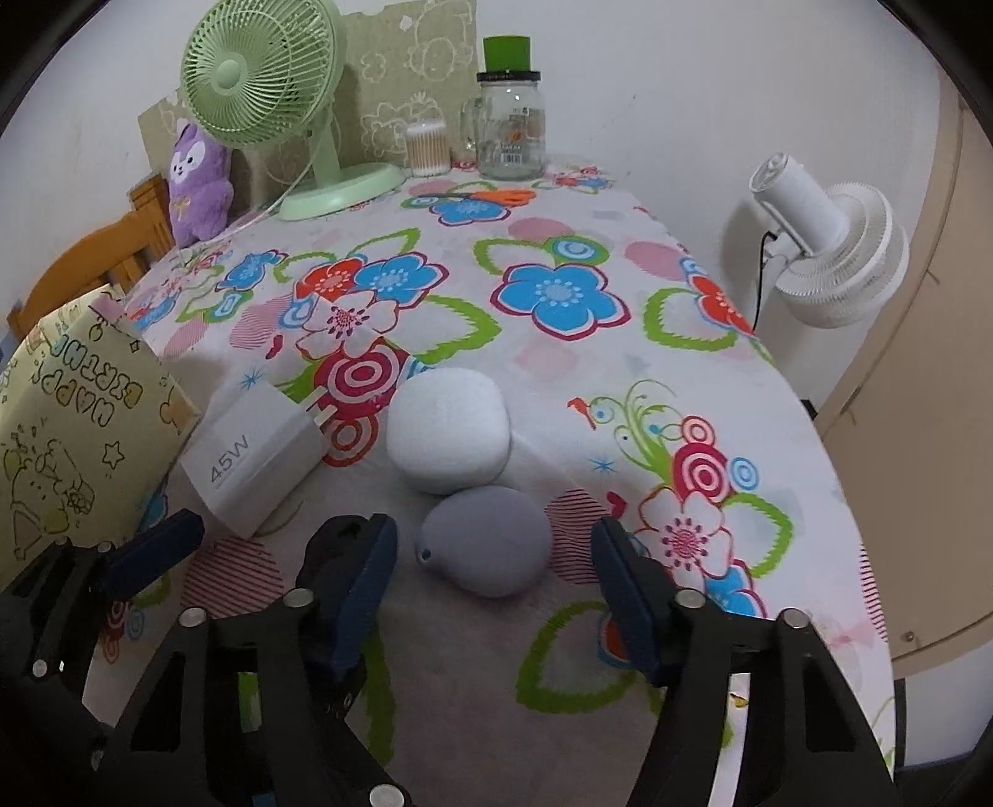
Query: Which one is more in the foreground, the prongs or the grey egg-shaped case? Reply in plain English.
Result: It looks like the grey egg-shaped case is nearer.
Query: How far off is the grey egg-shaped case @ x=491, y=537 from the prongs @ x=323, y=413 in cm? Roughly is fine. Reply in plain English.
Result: That's roughly 10cm.
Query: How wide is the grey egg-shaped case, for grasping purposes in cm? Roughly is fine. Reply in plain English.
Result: I'd estimate 4cm.
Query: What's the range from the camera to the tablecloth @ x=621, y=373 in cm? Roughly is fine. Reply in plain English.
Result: Somewhere near 17cm.
